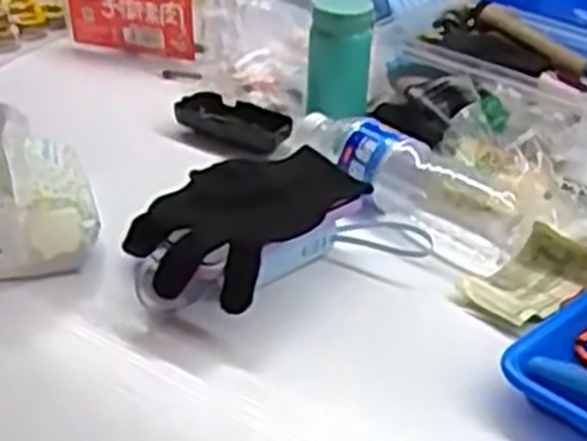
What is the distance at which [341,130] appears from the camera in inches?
31.11

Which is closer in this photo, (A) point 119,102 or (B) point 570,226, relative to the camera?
(B) point 570,226

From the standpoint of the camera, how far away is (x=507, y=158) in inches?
29.08

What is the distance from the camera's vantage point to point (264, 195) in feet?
2.173

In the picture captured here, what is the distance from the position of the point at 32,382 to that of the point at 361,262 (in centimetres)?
25.3

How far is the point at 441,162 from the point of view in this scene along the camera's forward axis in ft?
2.471

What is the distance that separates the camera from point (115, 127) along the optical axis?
2.911 feet

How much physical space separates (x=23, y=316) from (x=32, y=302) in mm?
13

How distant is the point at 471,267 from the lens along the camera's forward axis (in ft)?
2.344

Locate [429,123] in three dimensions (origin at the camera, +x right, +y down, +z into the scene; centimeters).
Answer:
(12.0, -8.5, 79.5)

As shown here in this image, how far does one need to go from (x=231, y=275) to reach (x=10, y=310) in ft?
0.511

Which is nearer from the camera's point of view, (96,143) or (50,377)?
(50,377)

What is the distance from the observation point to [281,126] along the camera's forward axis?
0.861 meters

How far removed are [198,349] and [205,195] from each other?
122 millimetres

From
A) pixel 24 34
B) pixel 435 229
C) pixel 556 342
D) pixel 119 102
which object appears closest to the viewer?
pixel 556 342

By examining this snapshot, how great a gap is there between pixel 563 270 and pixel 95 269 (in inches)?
14.04

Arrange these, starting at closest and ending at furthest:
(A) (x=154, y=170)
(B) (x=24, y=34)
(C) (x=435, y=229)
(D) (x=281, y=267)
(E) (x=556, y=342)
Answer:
(E) (x=556, y=342) < (D) (x=281, y=267) < (C) (x=435, y=229) < (A) (x=154, y=170) < (B) (x=24, y=34)

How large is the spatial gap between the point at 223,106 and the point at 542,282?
1.217ft

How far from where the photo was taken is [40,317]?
0.617 metres

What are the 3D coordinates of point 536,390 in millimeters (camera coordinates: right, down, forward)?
(153, 107, 553)

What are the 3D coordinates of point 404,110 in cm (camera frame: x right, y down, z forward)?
(10.6, -10.5, 86.3)

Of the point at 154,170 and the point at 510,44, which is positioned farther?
the point at 510,44

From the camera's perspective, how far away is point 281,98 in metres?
0.903
